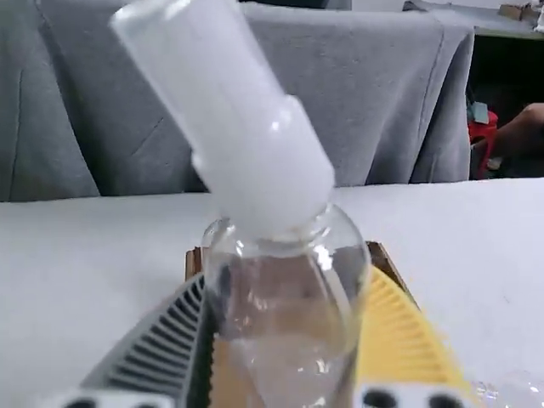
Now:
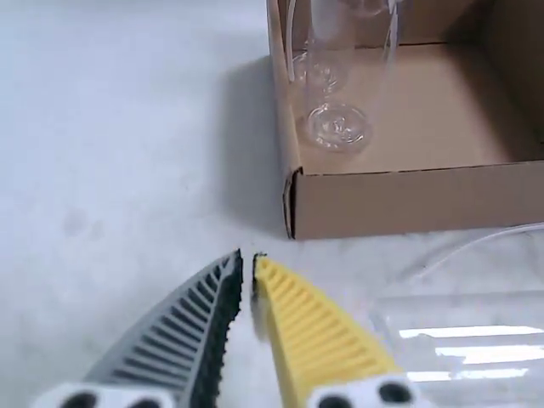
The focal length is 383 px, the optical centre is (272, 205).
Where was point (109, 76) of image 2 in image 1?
[26, 311]
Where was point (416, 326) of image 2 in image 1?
out of view
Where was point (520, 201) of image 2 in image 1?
out of view
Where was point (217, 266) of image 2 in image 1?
on the gripper
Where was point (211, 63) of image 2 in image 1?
[131, 294]
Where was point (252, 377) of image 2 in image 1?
out of view
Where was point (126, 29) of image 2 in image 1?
[52, 251]
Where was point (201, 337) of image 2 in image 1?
on the gripper
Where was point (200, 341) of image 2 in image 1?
on the gripper
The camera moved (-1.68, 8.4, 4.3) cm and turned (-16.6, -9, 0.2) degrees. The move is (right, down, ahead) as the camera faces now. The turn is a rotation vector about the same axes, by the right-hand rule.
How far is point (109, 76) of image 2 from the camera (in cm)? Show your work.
Same point in image 1: (26, 311)
Lens distortion: small
Without the rotation = (26, 311) rotated by (16.6, 9, -0.2) degrees = (111, 194)
Shift in y = 194 - 76 = 118 px
Pixels from centre = 194 - 205 = -11 px
Depth = (focal length * move down - pixels from centre * move ahead) / shift = (383 * 8.4 - (-11) * 4.3) / 118 = (3217.2 - (-47.3)) / 118 = 3264.5 / 118 = 27.7 cm
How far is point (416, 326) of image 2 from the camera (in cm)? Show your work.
Same point in image 1: out of view, so can't triangulate
Depth by eye: about 16.6 cm
